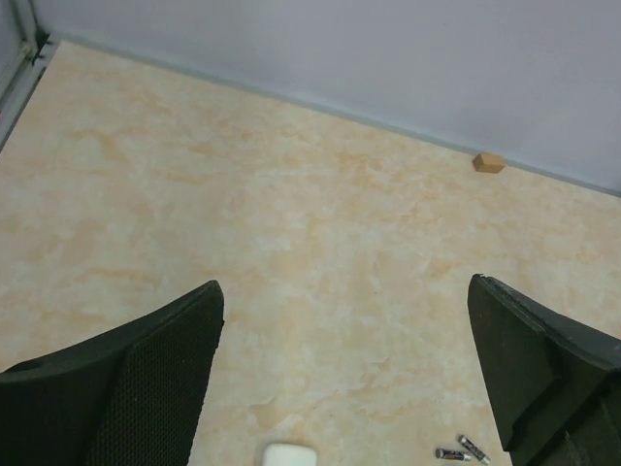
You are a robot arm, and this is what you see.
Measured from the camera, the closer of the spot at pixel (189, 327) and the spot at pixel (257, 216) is the spot at pixel (189, 327).
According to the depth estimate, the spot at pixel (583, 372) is 71 mm from the camera.
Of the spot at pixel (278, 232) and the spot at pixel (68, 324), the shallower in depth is the spot at pixel (68, 324).
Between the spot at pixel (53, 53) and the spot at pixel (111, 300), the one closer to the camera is the spot at pixel (111, 300).
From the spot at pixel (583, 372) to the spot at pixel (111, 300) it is 463 mm.
